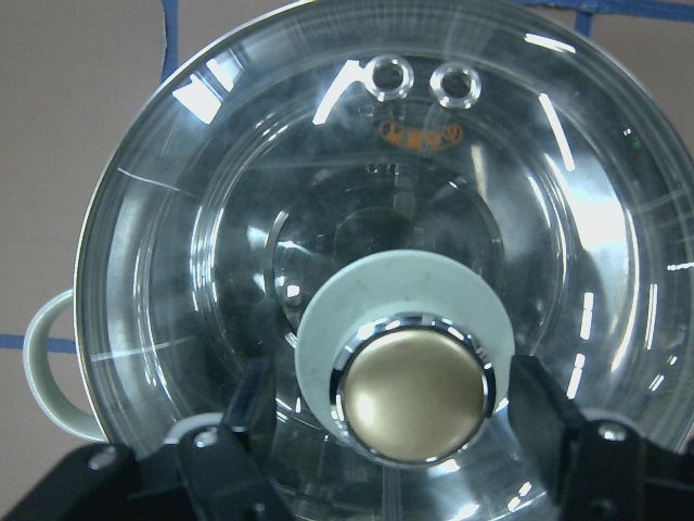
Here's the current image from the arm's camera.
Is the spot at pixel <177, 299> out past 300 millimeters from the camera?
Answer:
No.
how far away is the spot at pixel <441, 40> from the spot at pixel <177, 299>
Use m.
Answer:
About 0.145 meters.
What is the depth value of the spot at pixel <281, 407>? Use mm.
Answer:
About 245 millimeters.
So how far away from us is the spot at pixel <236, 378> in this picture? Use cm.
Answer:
About 23.8 centimeters.
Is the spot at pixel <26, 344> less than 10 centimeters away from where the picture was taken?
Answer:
No.
